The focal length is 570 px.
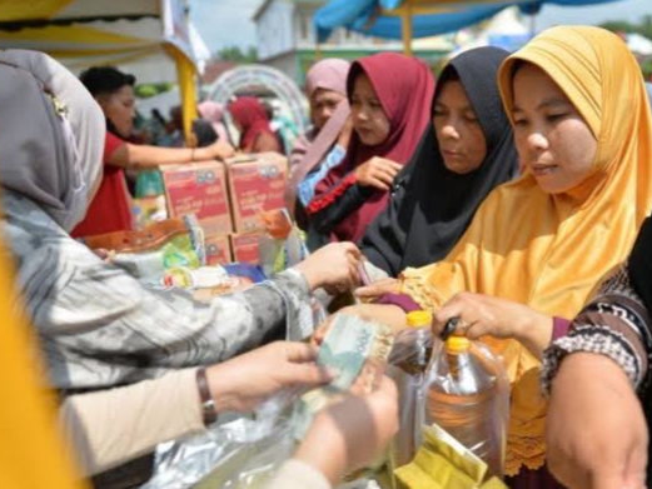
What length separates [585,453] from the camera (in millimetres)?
827

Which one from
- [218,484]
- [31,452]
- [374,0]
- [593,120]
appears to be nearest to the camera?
[31,452]

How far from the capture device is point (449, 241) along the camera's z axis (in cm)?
196

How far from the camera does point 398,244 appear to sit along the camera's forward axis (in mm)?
2119

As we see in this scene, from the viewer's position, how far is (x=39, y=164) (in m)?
1.15

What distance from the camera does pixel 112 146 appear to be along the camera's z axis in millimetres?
3525

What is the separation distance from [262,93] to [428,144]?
18.0 metres

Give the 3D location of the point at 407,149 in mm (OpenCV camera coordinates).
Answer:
(388, -454, 2692)

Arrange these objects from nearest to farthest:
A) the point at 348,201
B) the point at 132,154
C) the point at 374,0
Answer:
the point at 348,201 → the point at 132,154 → the point at 374,0

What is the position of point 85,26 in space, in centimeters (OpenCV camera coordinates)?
(-186, -169, 445)

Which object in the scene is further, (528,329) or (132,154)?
(132,154)

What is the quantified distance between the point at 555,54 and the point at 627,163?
349 millimetres

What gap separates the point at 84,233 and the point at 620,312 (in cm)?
285

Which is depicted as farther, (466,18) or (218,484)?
(466,18)

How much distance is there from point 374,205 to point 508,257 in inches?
40.4

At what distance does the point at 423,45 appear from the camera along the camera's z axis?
29.6 metres

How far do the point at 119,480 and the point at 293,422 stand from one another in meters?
0.39

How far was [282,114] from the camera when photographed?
35.8 ft

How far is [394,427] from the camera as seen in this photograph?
0.91 m

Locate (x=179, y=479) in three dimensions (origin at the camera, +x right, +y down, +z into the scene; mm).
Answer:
(-314, 505, 1228)

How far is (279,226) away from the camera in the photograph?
2.03 meters

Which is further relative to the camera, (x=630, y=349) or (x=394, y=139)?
(x=394, y=139)

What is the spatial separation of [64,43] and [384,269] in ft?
11.7
